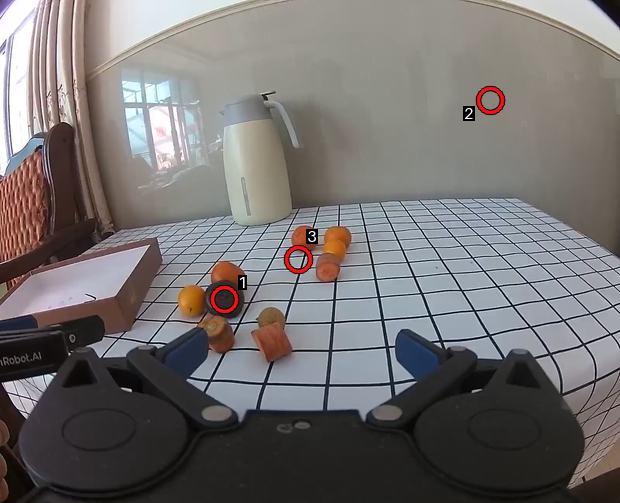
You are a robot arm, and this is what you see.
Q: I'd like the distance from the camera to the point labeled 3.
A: 40.9 centimetres
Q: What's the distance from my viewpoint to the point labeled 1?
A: 28.8 centimetres
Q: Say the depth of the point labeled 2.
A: 50.9 centimetres
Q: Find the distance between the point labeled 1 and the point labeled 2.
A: 72.1 centimetres
